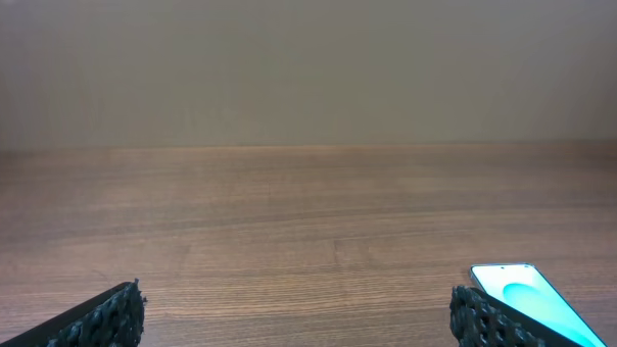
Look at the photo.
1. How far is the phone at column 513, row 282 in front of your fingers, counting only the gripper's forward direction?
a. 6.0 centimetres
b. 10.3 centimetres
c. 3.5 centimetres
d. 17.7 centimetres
d.
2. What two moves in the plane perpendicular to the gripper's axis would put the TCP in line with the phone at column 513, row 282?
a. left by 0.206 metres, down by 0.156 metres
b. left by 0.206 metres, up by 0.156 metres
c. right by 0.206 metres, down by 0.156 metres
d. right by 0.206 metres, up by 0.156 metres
c.
